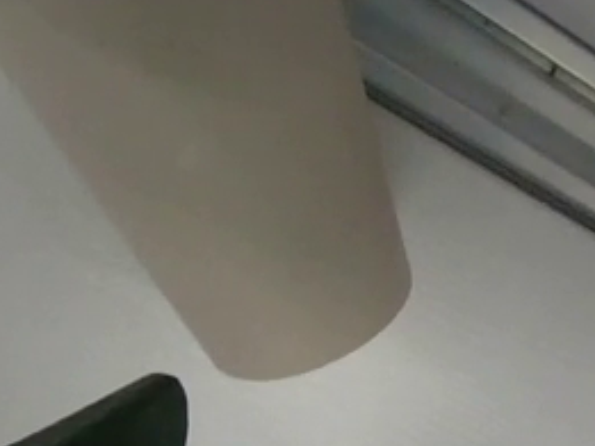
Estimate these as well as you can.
Of pixel 288,105 and pixel 536,60, the camera is farther from pixel 536,60.
Between pixel 482,199 and pixel 124,126, the more distant from the lens is pixel 482,199.
Taking depth into account, pixel 482,199 and pixel 194,215 are 11 centimetres apart.
Measured from the camera, pixel 484,67 is 28 centimetres away.
The image puts pixel 194,215 at a depth of 21 centimetres.
Along the camera's viewing axis, pixel 495,378 is 30 centimetres out.
The distance from pixel 484,67 to pixel 288,105 is 10 centimetres.
